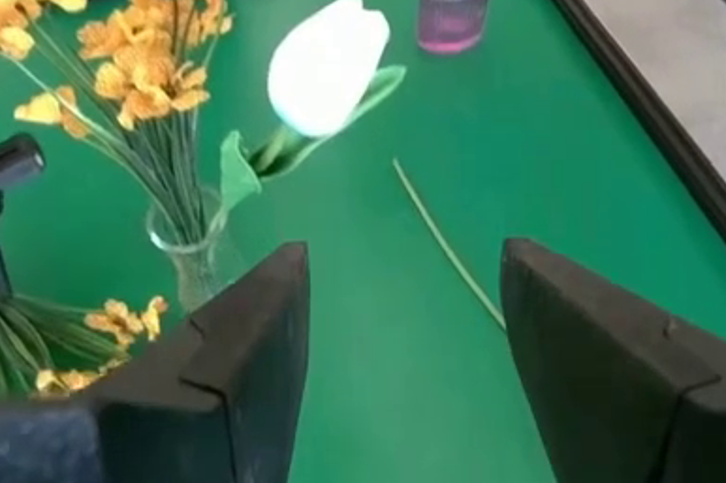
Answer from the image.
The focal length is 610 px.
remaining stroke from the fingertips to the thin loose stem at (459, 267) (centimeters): 32.3
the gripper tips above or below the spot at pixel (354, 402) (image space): above
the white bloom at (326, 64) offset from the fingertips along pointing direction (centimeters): 9.5
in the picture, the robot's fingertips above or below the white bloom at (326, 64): below
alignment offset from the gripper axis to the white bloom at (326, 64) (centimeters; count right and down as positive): -1.4, -1.9
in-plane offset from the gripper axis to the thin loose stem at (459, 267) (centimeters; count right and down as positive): +8.3, +18.4
